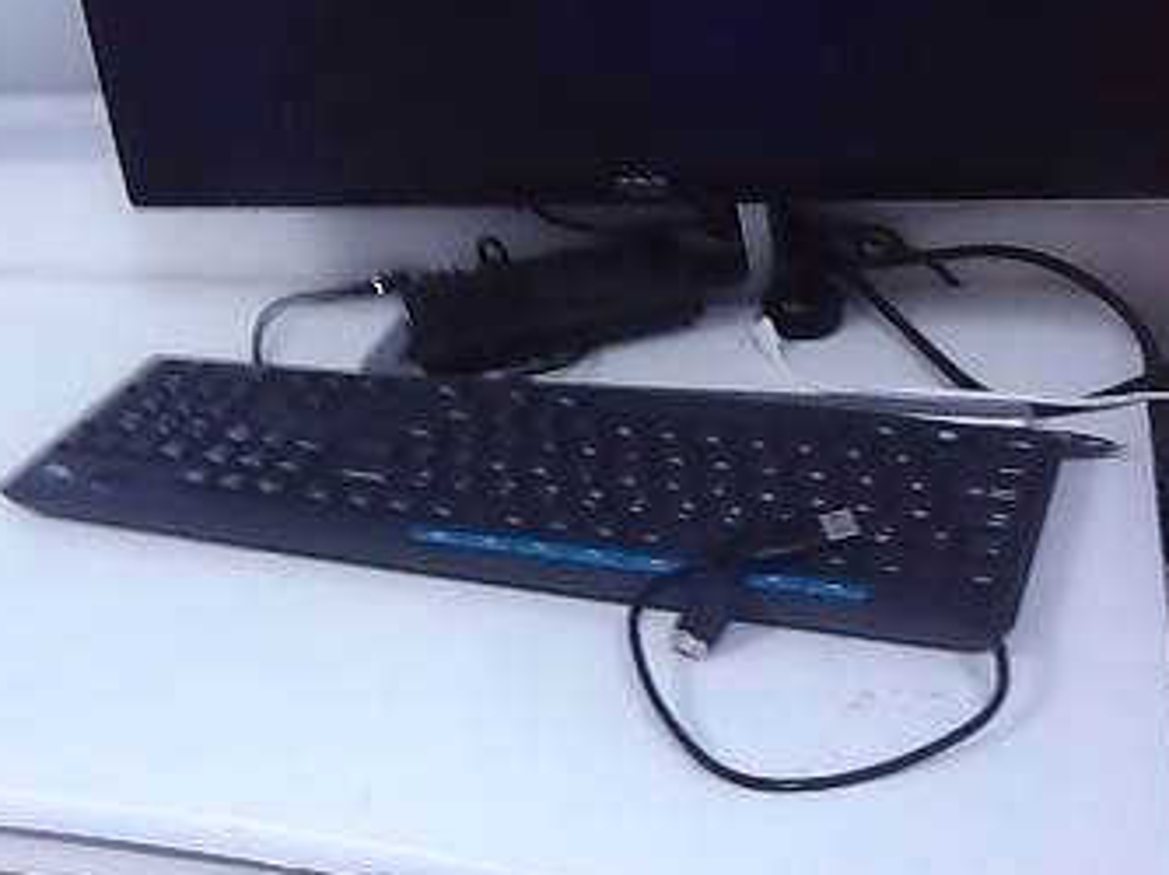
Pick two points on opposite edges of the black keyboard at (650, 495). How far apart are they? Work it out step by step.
Physical span ≈ 43.2 cm
Edges: (76, 424), (1034, 544)
Span in the image = sqrt((1034 - 76)^2 + (544 - 424)^2) = 965 px
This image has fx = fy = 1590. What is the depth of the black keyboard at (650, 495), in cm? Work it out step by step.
Distance = focal length * physical span / span in the image = 1590 * 43.2 / 965 = 71.2 cm
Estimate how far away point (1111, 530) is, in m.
0.615
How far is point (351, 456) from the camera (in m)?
0.702
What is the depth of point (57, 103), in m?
0.924
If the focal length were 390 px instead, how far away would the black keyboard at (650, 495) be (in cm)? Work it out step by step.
Distance = focal length * physical span / span in the image = 390 * 43.2 / 965 = 17.5 cm
